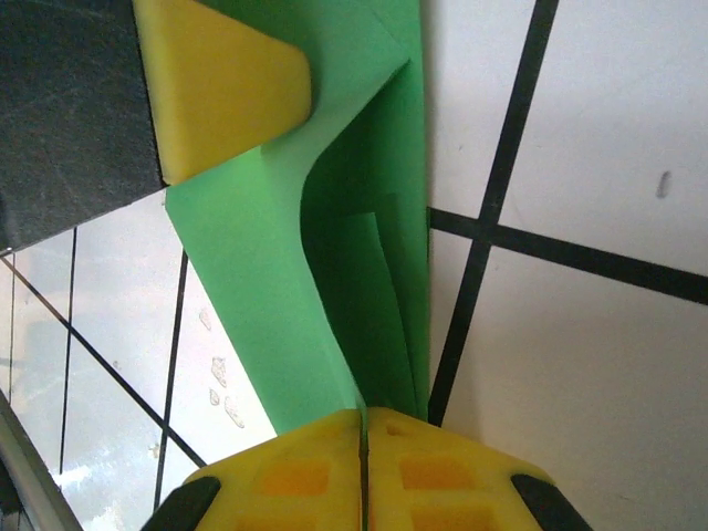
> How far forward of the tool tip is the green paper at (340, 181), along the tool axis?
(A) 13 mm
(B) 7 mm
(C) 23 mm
C
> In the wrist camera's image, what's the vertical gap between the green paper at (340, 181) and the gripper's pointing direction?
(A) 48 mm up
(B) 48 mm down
A
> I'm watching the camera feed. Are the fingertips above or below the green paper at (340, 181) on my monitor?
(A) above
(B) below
B
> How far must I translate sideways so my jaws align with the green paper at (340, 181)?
5 mm left
